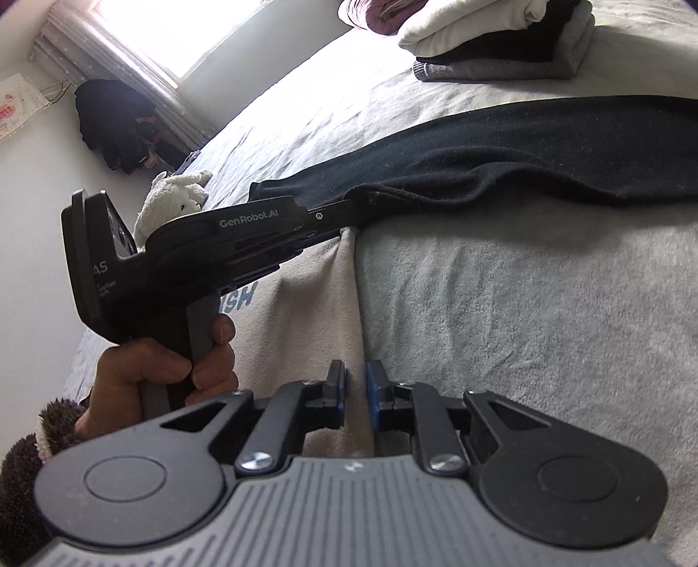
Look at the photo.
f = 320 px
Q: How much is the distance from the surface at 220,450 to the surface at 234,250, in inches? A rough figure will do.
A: 4 inches
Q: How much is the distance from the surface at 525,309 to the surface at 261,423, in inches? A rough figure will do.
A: 5 inches
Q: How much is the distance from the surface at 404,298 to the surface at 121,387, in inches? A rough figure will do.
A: 6 inches
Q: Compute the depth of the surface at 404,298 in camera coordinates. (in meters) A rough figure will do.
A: 0.18 meters
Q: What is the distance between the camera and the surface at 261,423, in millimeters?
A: 71 millimeters
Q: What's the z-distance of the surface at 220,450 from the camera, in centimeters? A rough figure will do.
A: 6 centimeters
